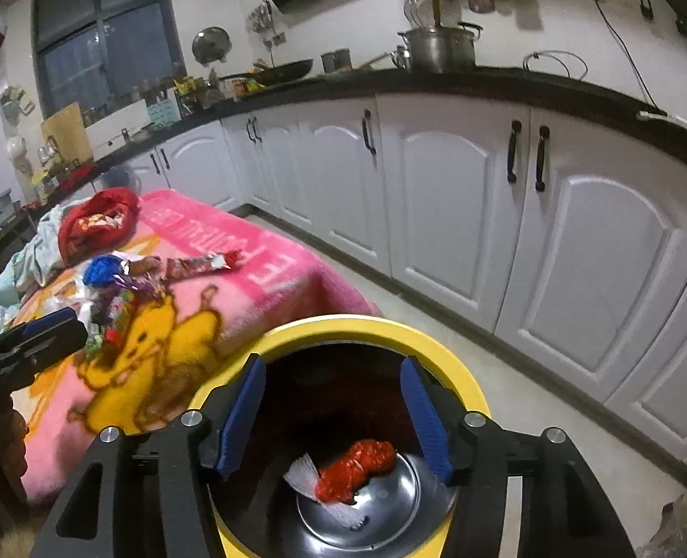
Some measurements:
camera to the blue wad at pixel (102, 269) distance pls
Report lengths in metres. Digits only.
0.282

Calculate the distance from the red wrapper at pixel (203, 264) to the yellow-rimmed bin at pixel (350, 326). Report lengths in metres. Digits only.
0.189

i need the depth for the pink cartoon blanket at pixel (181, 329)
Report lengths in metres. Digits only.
0.260

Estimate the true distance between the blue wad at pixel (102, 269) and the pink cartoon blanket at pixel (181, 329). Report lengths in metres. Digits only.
0.159

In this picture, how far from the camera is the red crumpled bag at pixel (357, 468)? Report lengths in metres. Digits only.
0.368

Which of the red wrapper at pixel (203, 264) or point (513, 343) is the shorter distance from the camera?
red wrapper at pixel (203, 264)

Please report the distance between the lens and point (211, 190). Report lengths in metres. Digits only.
1.579

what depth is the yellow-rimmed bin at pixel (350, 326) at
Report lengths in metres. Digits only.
0.300

